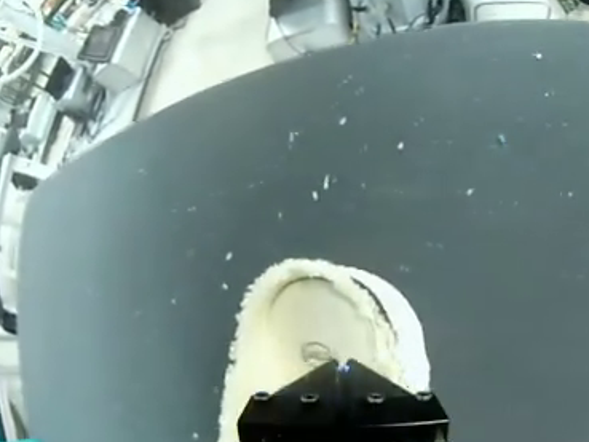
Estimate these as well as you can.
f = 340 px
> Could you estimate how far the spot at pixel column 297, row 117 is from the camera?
7.9 in
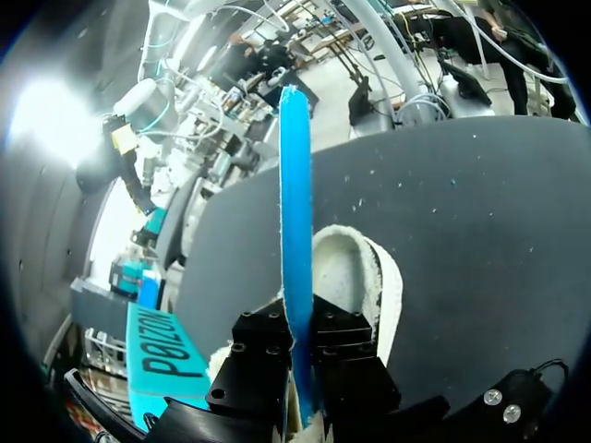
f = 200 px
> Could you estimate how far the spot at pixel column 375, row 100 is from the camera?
34.5 in
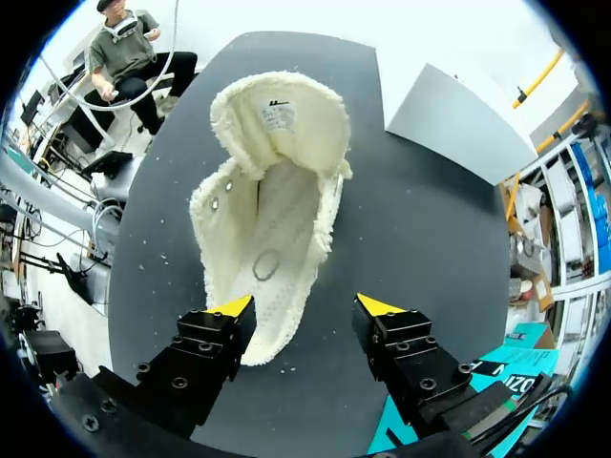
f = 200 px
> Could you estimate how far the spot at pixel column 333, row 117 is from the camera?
4.2 in
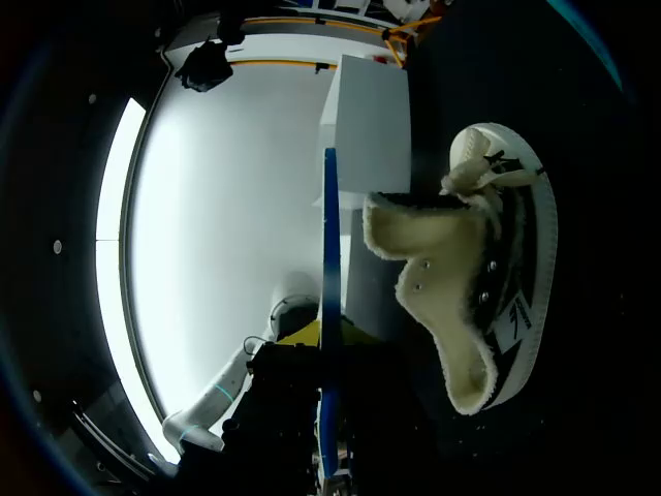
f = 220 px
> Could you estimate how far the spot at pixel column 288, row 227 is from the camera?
62.4 in
